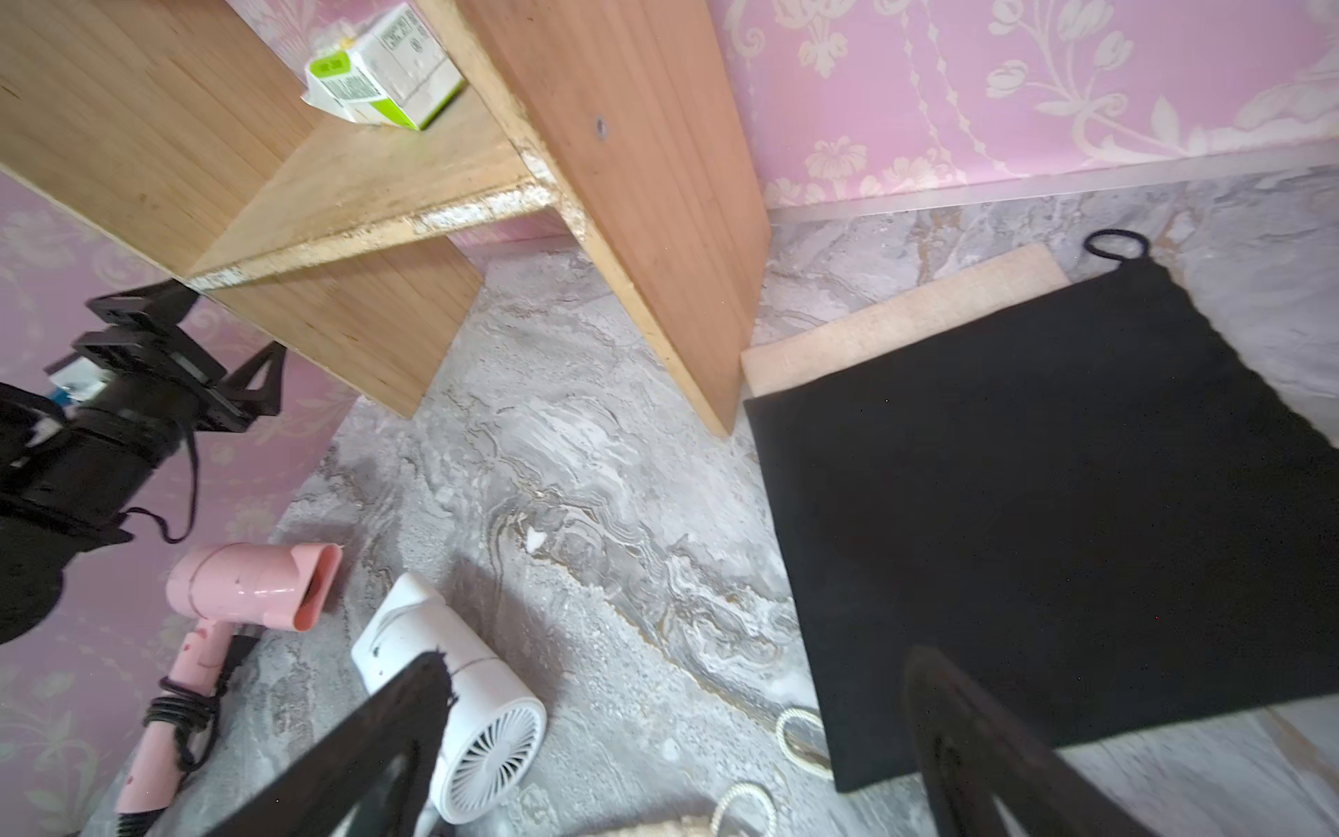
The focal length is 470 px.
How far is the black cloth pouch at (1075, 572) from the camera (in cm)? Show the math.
True size ≈ 20.7 cm
Edges: (1013, 307), (1114, 734)
Apparent size = √((1114 − 1013)² + (734 − 307)²) = 439 px
Distance = focal length × true size / apparent size = 470 × 20.7 / 439 = 22.2 cm
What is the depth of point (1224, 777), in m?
0.184
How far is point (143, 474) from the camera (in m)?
0.344
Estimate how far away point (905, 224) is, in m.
0.378
